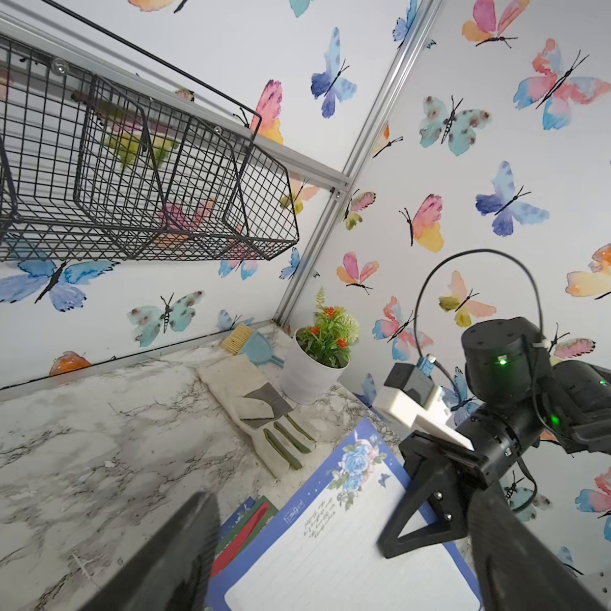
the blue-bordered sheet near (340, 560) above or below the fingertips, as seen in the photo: below
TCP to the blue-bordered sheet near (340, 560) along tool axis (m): 0.086
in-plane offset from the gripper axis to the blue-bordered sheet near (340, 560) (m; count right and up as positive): [-0.001, -0.181]
